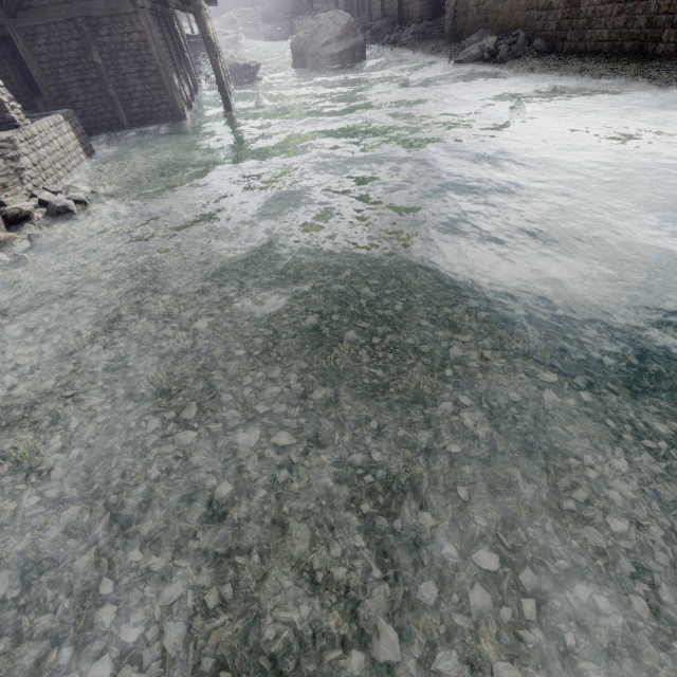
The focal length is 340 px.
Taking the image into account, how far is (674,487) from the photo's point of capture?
342 centimetres

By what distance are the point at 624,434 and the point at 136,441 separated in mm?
5715

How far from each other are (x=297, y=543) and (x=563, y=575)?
93.6 inches

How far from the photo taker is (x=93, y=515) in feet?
11.6

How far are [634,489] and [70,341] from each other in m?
7.80

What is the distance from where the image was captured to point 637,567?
2963 millimetres

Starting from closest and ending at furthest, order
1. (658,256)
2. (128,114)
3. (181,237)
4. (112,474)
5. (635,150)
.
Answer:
(112,474)
(658,256)
(181,237)
(635,150)
(128,114)

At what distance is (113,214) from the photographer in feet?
30.5

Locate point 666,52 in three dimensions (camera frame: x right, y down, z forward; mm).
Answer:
(13152, -11458, 13555)

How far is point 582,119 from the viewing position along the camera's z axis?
12.2 metres

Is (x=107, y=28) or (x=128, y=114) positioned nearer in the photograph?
(x=107, y=28)

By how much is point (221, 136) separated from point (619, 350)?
668 inches

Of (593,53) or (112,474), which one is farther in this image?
(593,53)

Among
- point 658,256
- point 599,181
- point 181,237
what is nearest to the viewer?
point 658,256

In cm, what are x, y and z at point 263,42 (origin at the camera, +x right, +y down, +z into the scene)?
(-1093, -4334, 4962)

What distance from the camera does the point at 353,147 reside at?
13.0 m

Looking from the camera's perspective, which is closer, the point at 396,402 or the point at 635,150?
the point at 396,402

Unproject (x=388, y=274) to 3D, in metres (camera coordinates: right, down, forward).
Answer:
(0.97, -1.24, 6.57)

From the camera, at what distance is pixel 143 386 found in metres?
4.78

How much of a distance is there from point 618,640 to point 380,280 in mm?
5205

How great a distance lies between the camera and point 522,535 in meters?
3.17

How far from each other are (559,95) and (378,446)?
17.8m

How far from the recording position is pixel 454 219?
807 centimetres
